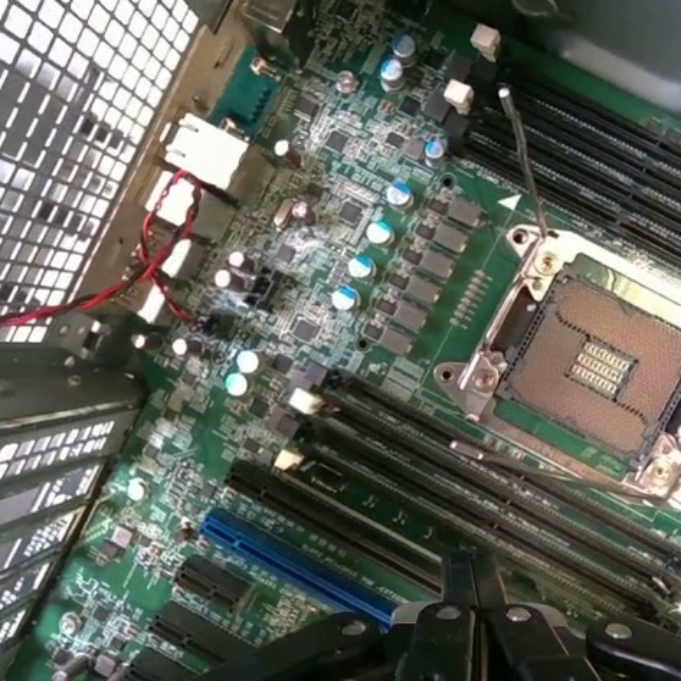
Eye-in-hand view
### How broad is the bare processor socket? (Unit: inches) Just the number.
2.3

